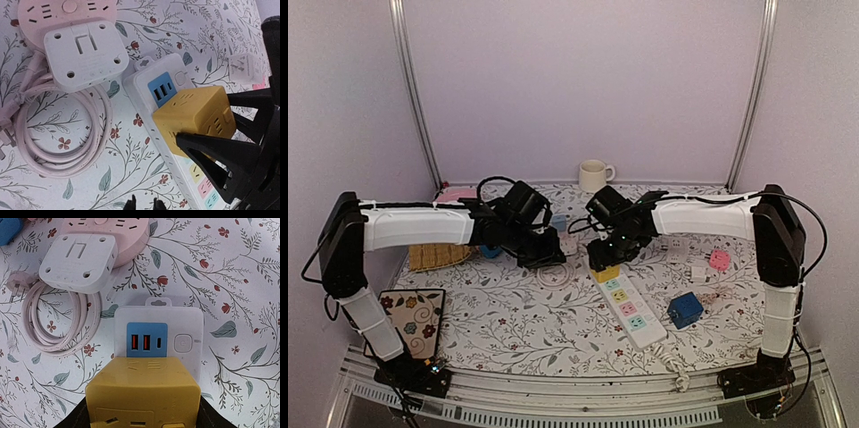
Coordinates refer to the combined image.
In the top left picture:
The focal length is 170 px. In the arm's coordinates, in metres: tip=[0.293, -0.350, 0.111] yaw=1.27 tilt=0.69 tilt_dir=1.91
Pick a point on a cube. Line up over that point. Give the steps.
Cube: pixel (194, 119)
Where the gripper would land: (94, 163)
Error right in the picture ≈ 0.058 m
Error up in the picture ≈ 0.049 m
Picture right, in the arm's axes = (cos(yaw), sin(yaw)) = (cos(1.27), sin(1.27)) = (0.296, 0.955)
Picture up, in the arm's axes = (-sin(yaw), cos(yaw)) = (-0.955, 0.296)
Move = error right × picture right + error up × picture up = 0.058 × (0.296, 0.955) + 0.049 × (-0.955, 0.296) = (-0.030, 0.070) m
New position = tip + move = (0.293, -0.350) + (-0.030, 0.070) = (0.263, -0.280) m
Length of the move = √((-0.030)² + 0.070²) = 0.076 m
Lined up to begin with (within 0.02 m)? 0.076 ≥ 0.02, so no
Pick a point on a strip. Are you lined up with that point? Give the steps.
Strip: pixel (179, 63)
Where the gripper would land: (94, 163)
Error right in the picture ≈ 0.098 m
Error up in the picture ≈ 0.114 m
Picture right, in the arm's axes = (cos(yaw), sin(yaw)) = (cos(1.27), sin(1.27)) = (0.296, 0.955)
Picture up, in the arm's axes = (-sin(yaw), cos(yaw)) = (-0.955, 0.296)
Move = error right × picture right + error up × picture up = 0.098 × (0.296, 0.955) + 0.114 × (-0.955, 0.296) = (-0.080, 0.127) m
New position = tip + move = (0.293, -0.350) + (-0.080, 0.127) = (0.213, -0.223) m
Length of the move = √((-0.080)² + 0.127²) = 0.150 m
Lined up (within 0.02 m)? 0.150 ≥ 0.02, so no
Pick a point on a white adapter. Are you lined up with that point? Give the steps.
White adapter: pixel (82, 50)
Where the gripper would land: (94, 163)
Error right in the picture ≈ -0.022 m
Error up in the picture ≈ 0.104 m
Picture right, in the arm's axes = (cos(yaw), sin(yaw)) = (cos(1.27), sin(1.27)) = (0.296, 0.955)
Picture up, in the arm's axes = (-sin(yaw), cos(yaw)) = (-0.955, 0.296)
Move = error right × picture right + error up × picture up = -0.022 × (0.296, 0.955) + 0.104 × (-0.955, 0.296) = (-0.106, 0.010) m
New position = tip + move = (0.293, -0.350) + (-0.106, 0.010) = (0.187, -0.340) m
Length of the move = √((-0.106)² + 0.010²) = 0.106 m
Lined up (within 0.02 m)? 0.106 ≥ 0.02, so no
